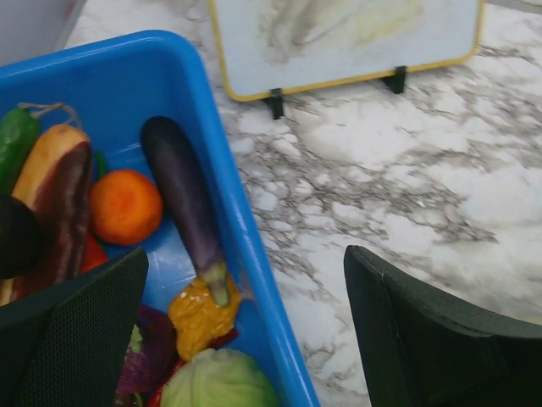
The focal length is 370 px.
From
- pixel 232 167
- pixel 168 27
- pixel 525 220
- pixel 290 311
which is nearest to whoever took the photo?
pixel 232 167

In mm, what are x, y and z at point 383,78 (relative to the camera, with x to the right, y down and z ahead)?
(136, -151, 448)

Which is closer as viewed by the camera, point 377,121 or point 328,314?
point 328,314

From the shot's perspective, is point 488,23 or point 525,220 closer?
point 525,220

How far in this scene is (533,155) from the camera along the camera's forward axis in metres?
0.43

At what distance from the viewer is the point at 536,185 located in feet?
1.39

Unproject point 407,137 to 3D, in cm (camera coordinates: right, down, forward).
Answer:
(16.0, -7.7, 43.4)

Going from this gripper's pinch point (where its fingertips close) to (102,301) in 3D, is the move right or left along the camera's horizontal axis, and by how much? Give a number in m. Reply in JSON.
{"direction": "left", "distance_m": 0.039}

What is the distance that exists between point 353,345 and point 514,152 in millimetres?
296

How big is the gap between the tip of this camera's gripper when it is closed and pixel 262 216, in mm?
250

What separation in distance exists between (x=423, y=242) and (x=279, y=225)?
15.7cm

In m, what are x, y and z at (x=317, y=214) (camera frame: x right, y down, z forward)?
(0.050, 0.013, 0.402)

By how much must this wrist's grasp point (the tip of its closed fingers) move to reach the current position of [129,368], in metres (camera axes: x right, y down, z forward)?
(-0.102, 0.111, 0.139)

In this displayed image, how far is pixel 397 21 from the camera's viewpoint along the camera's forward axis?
402mm

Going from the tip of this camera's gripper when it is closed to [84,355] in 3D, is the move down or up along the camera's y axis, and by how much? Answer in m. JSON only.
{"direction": "down", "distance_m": 0.020}

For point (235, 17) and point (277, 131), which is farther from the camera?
point (277, 131)

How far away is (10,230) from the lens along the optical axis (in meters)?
0.25

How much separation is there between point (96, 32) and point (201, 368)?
42.0 cm

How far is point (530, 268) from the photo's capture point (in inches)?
15.58

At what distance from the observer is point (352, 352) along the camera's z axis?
36.3 centimetres

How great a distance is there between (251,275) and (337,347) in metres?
0.16

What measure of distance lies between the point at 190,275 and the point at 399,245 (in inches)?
8.80

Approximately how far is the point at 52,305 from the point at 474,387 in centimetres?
8.8

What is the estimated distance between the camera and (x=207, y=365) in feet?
0.94

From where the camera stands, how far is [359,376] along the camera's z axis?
1.171ft

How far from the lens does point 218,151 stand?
0.28 metres

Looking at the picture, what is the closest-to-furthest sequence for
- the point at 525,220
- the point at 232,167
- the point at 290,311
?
the point at 232,167, the point at 290,311, the point at 525,220
